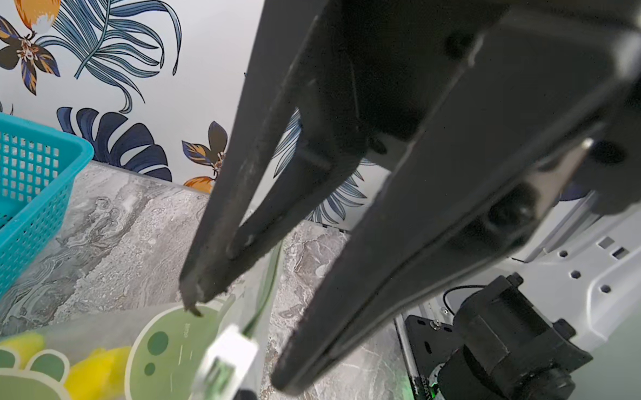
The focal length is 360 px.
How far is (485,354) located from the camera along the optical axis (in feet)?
1.157

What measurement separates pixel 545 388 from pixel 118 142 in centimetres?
63.0

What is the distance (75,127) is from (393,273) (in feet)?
2.195

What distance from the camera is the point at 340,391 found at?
388 mm

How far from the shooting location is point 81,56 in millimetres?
505

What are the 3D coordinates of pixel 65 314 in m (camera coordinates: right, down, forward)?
(-0.259, 0.111, 0.320)

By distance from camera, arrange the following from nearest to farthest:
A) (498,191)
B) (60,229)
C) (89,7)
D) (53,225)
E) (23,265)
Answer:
1. (498,191)
2. (23,265)
3. (53,225)
4. (60,229)
5. (89,7)

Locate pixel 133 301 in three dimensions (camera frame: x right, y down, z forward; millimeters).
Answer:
(-206, 105, 364)

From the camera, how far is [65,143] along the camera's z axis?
0.370m

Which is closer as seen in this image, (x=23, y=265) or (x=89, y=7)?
(x=23, y=265)

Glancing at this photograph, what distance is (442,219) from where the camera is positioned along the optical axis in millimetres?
78

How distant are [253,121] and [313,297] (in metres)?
0.043

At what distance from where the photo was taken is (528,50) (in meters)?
0.078

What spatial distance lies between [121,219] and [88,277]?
0.105 meters

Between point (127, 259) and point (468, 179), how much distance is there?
42.7 cm

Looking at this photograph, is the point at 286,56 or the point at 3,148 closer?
the point at 286,56

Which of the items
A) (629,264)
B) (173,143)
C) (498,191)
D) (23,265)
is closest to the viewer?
(498,191)

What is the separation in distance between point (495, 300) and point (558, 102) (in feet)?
1.039

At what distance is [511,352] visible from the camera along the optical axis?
338mm

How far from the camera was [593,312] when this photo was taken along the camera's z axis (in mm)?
306

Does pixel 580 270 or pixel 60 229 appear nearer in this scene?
pixel 580 270

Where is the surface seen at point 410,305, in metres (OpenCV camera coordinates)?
(0.021, 0.025, 0.100)

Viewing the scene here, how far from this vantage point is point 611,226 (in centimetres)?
30.1
